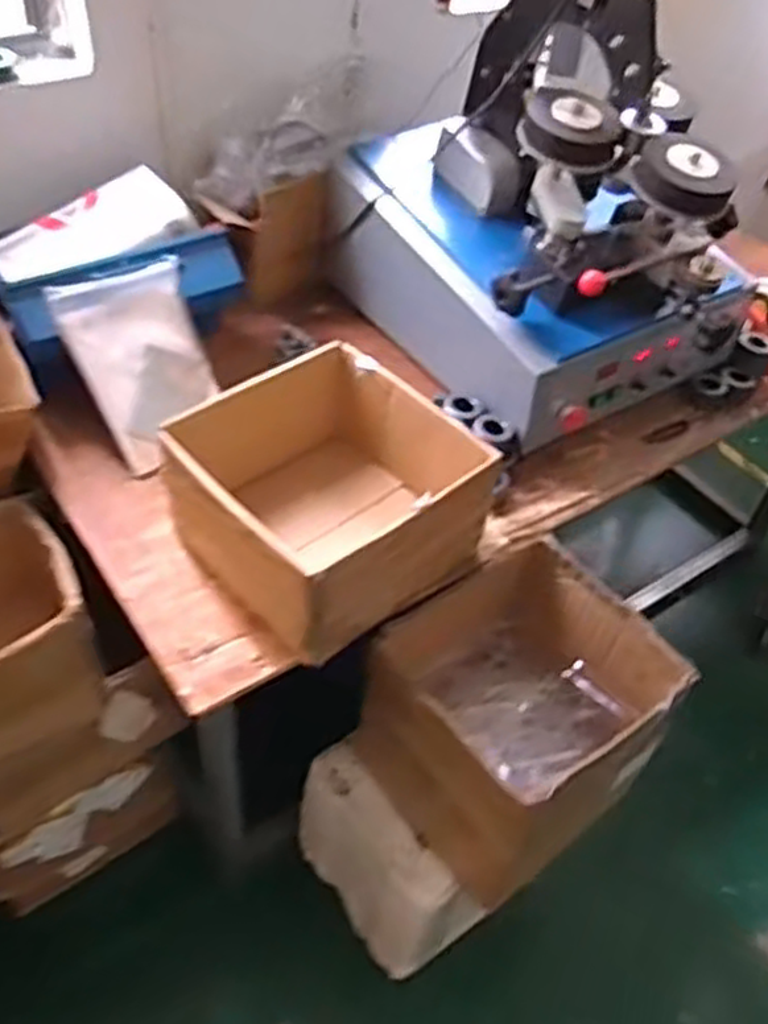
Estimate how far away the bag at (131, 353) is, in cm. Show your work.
Opposite edges: (85, 281), (149, 474)
Physical size ≈ 29.9 cm
Size in pixels = sqrt((149 - 85)^2 + (474 - 281)^2) = 203 px
Focal length ≈ 880 px
Distance = focal length * physical size / size in pixels = 880 * 29.9 / 203 = 129.6 cm
